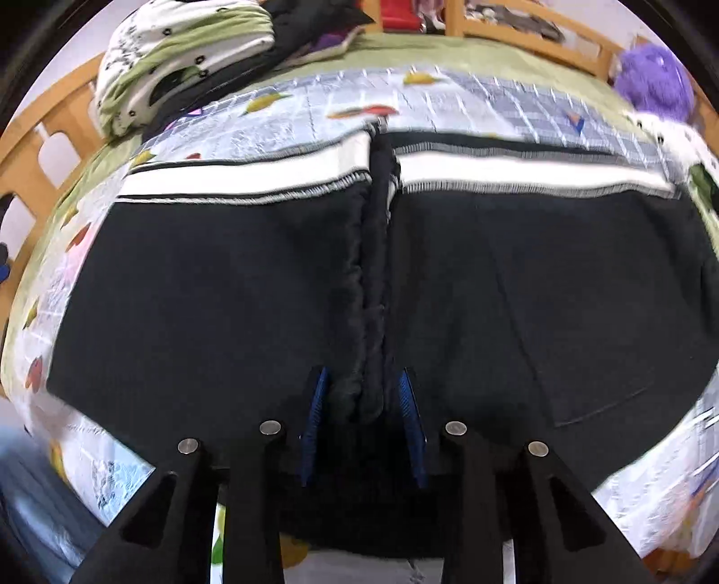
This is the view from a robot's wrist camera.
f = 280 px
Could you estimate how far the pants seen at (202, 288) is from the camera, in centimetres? 15.9 cm
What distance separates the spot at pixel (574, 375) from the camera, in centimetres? 11.2 cm
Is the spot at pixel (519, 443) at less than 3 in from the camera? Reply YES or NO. NO
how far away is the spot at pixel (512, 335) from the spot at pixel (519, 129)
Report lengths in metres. 0.272 m
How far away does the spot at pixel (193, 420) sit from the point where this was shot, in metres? 0.122 m
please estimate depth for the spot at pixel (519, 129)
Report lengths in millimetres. 240 mm
